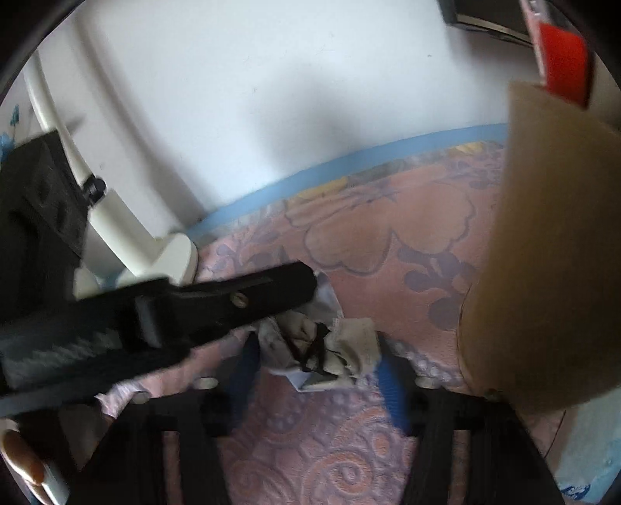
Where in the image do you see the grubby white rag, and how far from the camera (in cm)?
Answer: (346,352), 10.3 centimeters
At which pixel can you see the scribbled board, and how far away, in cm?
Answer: No scribbled board in view, so I can't say.
